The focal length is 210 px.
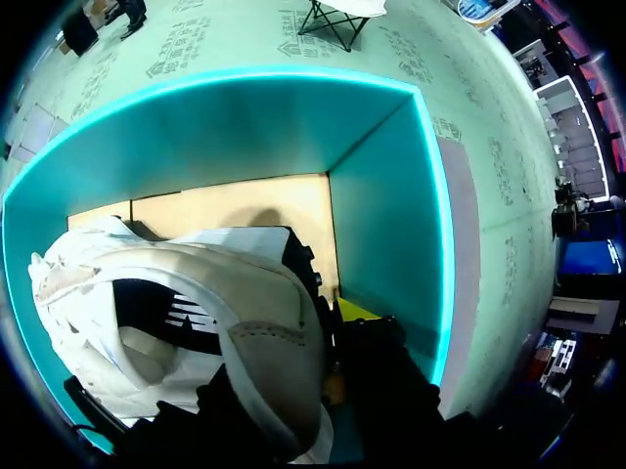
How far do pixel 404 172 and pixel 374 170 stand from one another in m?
0.03

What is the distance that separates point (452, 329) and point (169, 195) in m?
0.42

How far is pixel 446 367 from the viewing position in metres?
0.25

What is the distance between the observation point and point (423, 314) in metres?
0.08

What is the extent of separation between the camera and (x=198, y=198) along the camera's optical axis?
0.17 m

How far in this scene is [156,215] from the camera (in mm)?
157

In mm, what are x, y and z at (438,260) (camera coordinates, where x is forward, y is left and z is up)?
(73, -49, -14)

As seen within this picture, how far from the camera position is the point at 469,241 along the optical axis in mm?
265

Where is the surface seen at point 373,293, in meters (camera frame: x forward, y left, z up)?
(0.133, -0.038, -0.047)

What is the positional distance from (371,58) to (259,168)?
5.460 ft

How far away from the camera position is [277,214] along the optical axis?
0.18 metres

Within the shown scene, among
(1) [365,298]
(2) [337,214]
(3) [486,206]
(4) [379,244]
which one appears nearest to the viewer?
(4) [379,244]

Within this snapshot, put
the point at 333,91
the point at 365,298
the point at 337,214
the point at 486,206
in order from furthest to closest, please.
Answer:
the point at 486,206, the point at 337,214, the point at 365,298, the point at 333,91

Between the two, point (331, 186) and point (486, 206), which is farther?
point (486, 206)

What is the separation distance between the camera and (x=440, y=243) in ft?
0.23

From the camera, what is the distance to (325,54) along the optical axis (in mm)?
1081

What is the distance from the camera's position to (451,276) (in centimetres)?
7.1

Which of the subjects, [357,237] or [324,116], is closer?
[324,116]

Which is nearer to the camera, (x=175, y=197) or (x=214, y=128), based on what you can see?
(x=214, y=128)

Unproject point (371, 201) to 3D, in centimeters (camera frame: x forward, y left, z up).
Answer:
(12.3, -3.3, 1.4)

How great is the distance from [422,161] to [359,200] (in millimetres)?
66

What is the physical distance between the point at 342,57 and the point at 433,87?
0.87 metres

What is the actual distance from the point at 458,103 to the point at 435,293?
2204 mm
